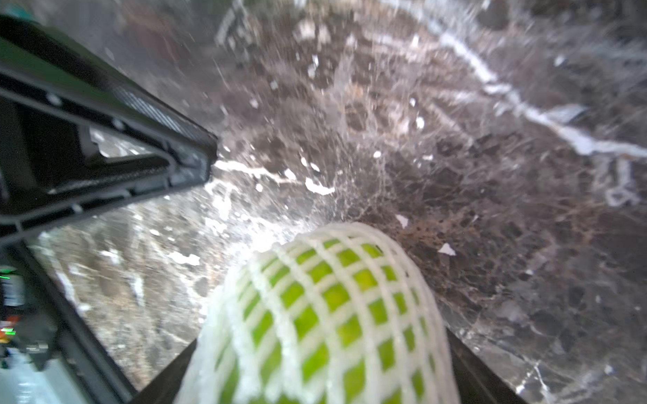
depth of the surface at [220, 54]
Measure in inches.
7.5in
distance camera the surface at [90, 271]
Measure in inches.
9.6in
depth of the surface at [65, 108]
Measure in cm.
7.4cm
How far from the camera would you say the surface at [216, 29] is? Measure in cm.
19.1cm
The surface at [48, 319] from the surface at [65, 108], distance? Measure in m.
0.328m
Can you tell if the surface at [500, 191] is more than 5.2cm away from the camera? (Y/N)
Y
